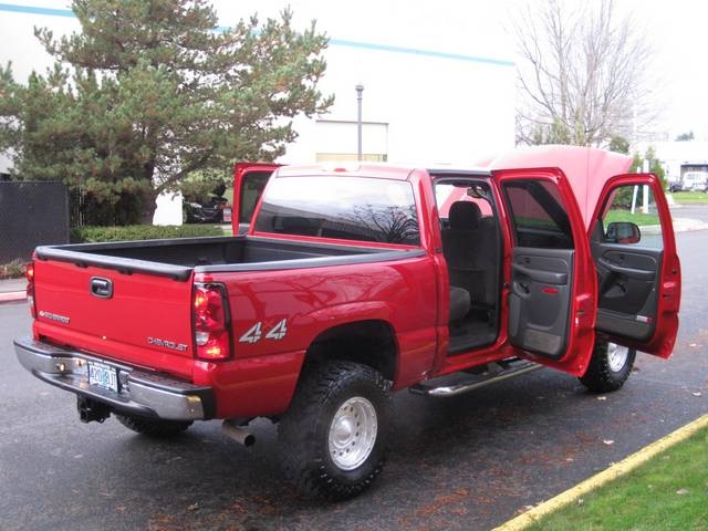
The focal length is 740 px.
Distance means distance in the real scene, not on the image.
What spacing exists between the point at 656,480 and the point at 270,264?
8.33 feet

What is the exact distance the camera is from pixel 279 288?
3791 millimetres

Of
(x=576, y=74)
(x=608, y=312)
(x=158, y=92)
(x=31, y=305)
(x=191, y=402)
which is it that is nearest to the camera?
(x=191, y=402)

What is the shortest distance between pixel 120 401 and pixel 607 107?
30583 millimetres

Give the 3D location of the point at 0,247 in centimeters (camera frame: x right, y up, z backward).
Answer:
(-710, 37, -1480)

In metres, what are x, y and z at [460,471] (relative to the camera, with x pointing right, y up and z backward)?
(0.68, -1.31, -4.69)

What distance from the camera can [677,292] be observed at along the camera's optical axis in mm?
5879

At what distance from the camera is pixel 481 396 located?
6.35 metres

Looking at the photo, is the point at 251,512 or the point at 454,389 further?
the point at 454,389

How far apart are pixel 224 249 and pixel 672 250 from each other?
354 cm

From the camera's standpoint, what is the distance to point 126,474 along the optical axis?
462 cm

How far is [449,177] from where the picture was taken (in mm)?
5098

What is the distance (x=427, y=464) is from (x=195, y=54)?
43.6 ft

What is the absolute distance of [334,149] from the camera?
29.9 metres

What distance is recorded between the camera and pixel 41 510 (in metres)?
4.09

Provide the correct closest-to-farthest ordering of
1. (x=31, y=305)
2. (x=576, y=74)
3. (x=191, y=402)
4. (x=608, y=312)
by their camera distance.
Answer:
(x=191, y=402) → (x=31, y=305) → (x=608, y=312) → (x=576, y=74)

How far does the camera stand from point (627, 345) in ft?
19.7

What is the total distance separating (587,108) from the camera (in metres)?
31.3

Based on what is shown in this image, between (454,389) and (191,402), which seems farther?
(454,389)

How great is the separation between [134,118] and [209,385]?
11.7m

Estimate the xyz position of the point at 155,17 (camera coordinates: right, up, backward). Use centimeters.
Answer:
(-422, 528, -1565)

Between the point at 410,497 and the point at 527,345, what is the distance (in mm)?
1589

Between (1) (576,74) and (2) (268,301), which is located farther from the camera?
(1) (576,74)
